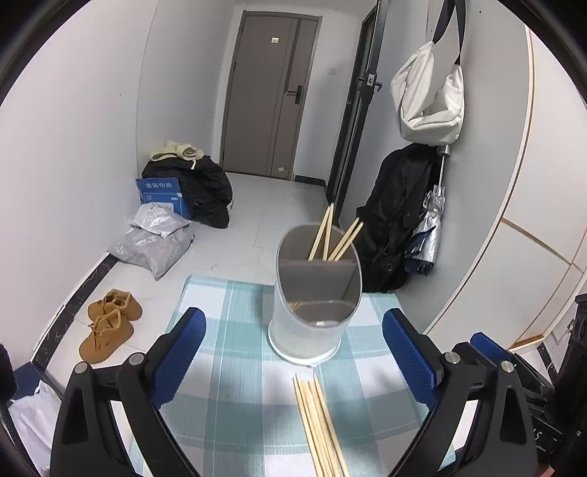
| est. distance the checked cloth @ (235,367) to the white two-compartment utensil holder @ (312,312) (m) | 0.141 |
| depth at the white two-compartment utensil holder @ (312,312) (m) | 0.264 |
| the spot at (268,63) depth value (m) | 1.758 |
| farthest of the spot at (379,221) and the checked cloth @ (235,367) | spot at (379,221) |
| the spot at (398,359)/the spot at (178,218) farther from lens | spot at (178,218) |
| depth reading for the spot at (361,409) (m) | 0.250 |
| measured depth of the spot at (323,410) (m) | 0.245 |
